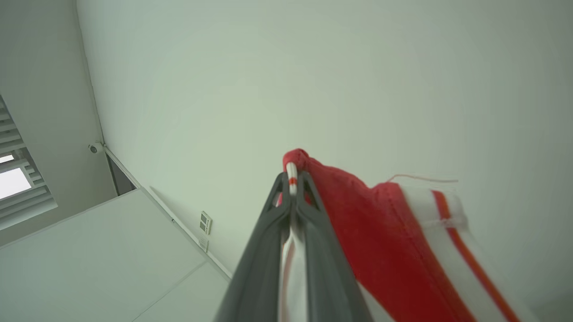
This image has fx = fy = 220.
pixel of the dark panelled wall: not found
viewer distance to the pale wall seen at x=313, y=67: 54 centimeters
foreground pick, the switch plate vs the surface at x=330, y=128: the surface at x=330, y=128
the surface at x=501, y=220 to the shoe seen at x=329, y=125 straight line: no shoe visible
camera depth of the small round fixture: 142 centimeters
